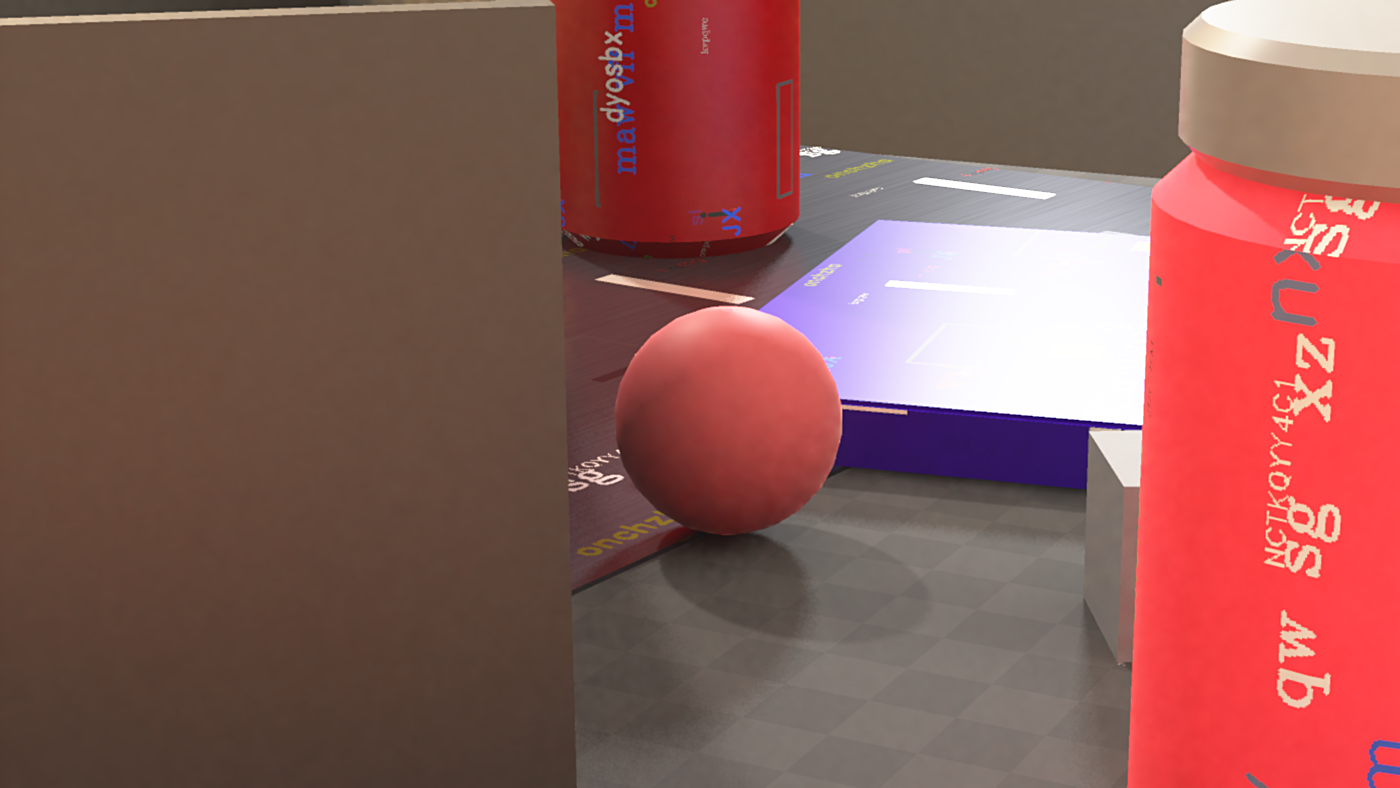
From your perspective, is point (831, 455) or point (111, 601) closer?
point (111, 601)

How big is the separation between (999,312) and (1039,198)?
20.2cm

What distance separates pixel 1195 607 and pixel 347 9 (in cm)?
11.5

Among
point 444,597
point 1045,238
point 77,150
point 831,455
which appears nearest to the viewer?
point 77,150

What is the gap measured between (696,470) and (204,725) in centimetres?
16.5

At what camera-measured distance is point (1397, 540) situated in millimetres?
248

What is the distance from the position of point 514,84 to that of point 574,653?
15.5cm

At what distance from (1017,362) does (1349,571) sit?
274 millimetres

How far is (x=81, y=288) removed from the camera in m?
0.273

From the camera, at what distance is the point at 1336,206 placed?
0.248 meters

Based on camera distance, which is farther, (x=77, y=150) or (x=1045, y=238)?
(x=1045, y=238)

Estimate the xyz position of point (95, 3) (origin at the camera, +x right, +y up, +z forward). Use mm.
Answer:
(-155, 100, 626)

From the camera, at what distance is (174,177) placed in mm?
271

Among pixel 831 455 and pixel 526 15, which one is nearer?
pixel 526 15

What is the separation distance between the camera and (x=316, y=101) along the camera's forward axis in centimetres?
27.2

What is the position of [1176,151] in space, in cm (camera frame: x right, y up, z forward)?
(56.7, 28.9, 291.1)

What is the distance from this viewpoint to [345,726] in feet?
0.961

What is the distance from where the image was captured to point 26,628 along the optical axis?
0.282 metres

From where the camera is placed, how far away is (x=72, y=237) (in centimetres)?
27.1

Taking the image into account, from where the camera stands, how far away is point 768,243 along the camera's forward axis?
2.298 feet

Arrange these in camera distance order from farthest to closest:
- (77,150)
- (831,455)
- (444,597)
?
(831,455) > (444,597) > (77,150)

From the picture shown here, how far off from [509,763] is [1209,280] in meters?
0.104

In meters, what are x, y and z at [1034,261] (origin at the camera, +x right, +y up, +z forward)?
(0.084, 0.033, 0.616)
